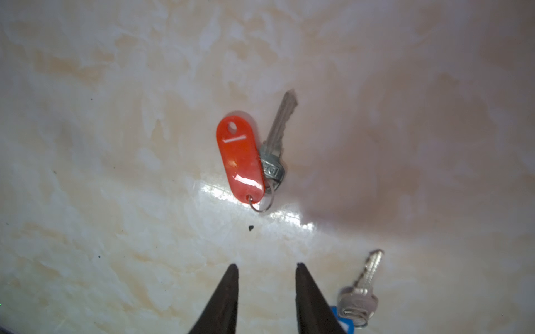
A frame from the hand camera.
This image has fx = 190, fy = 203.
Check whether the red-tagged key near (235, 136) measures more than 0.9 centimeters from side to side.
yes
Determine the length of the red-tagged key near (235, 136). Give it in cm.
4.9 centimeters
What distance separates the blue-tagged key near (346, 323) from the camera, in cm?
12.7 centimeters
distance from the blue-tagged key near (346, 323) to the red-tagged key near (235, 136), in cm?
13.8 centimeters
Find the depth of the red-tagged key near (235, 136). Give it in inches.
4.0 inches
